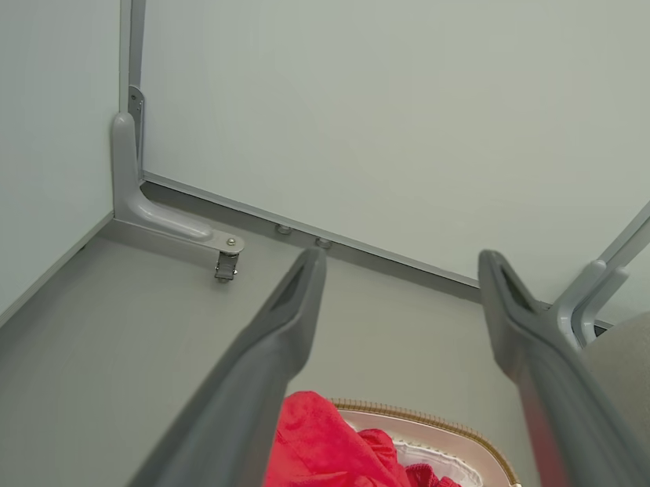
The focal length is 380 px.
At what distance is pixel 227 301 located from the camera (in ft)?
2.461

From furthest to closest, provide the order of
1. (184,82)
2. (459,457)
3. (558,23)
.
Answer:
(184,82) → (558,23) → (459,457)

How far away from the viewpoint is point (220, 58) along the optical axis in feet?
2.288

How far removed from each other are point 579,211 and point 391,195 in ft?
1.312

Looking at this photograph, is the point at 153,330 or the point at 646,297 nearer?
the point at 153,330

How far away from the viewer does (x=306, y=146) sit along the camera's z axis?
2.481ft

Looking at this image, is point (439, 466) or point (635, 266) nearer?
point (439, 466)

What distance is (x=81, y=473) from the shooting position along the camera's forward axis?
1.577 ft

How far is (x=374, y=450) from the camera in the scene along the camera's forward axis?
0.431m

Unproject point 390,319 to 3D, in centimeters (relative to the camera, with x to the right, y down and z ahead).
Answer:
(14.4, 16.5, 81.7)

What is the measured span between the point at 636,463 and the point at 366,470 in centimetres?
41.4

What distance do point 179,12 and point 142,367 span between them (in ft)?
1.858

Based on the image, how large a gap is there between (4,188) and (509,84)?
2.358ft

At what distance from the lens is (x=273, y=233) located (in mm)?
946

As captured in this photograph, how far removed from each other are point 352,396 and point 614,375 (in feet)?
1.448

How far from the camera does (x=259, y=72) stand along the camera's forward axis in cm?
69.7

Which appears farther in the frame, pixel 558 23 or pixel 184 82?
pixel 184 82

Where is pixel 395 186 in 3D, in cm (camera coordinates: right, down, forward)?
(14.6, -11.7, 77.1)

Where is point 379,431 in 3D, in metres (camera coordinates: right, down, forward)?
(0.069, 0.239, 0.461)

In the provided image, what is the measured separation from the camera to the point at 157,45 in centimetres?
70.5

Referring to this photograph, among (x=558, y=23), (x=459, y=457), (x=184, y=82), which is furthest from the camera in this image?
(x=184, y=82)

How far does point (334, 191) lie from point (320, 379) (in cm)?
37.4

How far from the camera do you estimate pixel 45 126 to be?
49.9 centimetres
